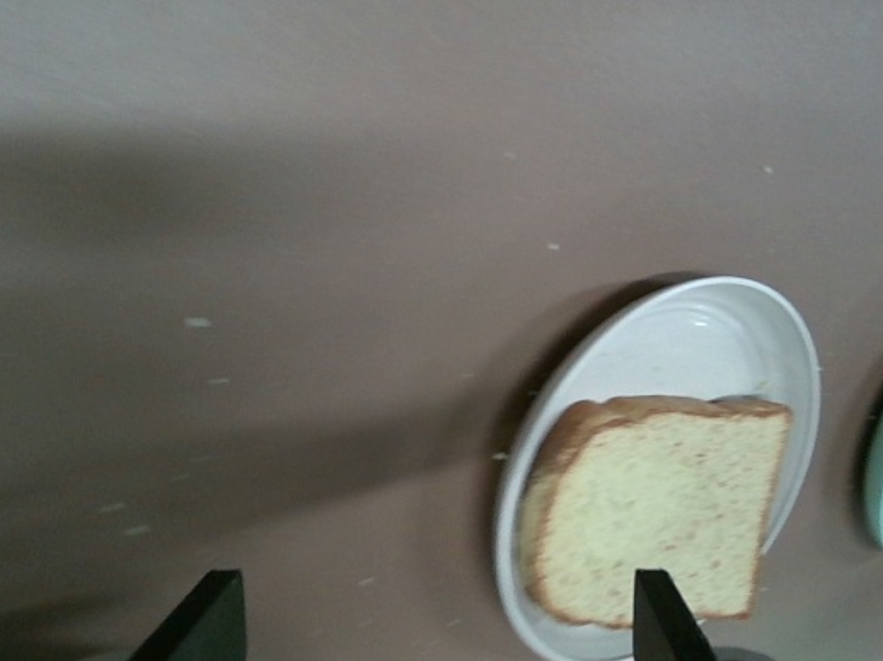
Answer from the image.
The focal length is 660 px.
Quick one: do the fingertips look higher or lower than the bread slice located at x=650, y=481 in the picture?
lower
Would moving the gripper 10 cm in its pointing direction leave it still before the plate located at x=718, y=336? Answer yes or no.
yes
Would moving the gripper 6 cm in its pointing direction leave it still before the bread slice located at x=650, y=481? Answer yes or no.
yes
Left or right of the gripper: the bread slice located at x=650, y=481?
right
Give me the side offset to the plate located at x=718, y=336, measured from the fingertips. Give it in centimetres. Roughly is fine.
12 cm to the right
